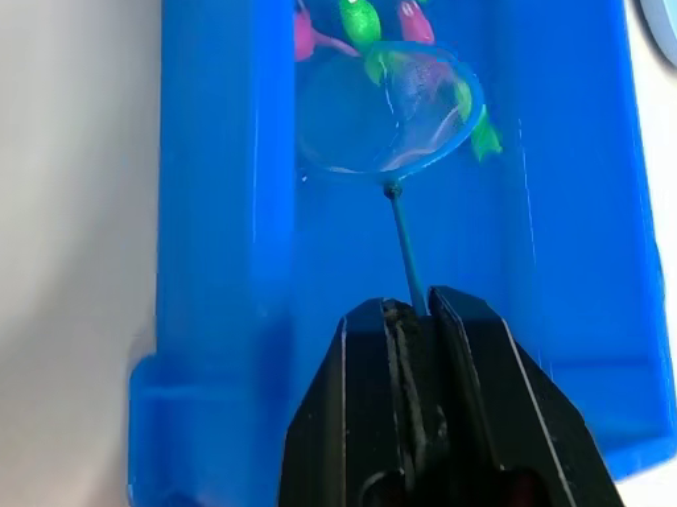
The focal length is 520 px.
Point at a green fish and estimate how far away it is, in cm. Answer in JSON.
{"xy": [358, 11], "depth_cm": 20.0}
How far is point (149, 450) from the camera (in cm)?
15.1
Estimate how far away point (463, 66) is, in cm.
18.3
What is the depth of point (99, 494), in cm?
14.9
